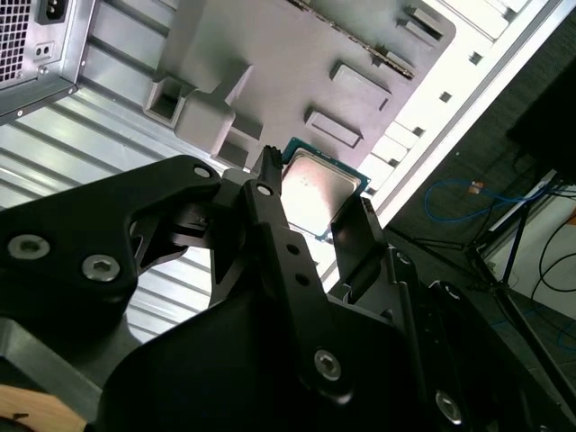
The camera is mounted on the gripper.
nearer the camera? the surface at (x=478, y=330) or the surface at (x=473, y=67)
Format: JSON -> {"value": "surface at (x=478, y=330)"}
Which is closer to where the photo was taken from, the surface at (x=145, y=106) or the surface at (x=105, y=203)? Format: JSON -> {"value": "surface at (x=105, y=203)"}
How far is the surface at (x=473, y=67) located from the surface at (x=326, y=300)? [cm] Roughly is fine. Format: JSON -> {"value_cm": 33}
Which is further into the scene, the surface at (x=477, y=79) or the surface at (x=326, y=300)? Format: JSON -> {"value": "surface at (x=477, y=79)"}
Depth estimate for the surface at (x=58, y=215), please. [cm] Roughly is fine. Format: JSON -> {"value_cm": 7}
